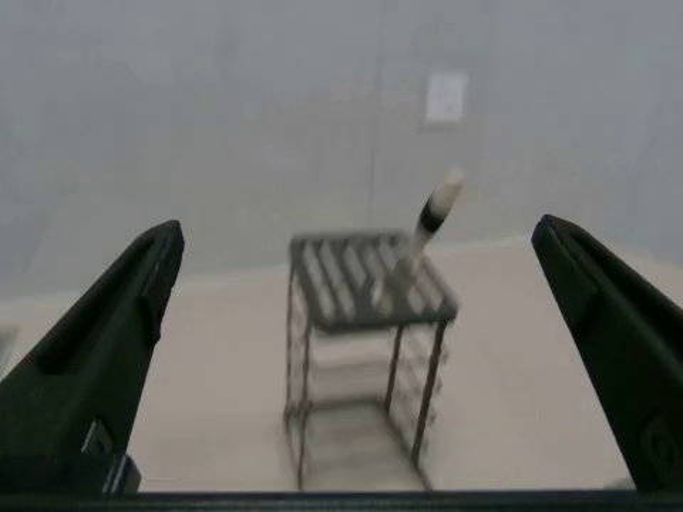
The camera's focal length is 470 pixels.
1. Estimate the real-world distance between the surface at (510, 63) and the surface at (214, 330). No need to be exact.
About 0.75 meters.
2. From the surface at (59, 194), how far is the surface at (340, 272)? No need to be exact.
The distance is about 0.53 meters.
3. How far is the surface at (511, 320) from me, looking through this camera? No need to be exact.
About 0.76 meters.
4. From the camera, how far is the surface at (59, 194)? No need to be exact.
Depth: 0.68 meters.
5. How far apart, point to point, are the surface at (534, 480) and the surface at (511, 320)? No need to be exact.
Looks like 0.33 meters.
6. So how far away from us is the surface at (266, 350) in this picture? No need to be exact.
Estimated at 0.63 meters.
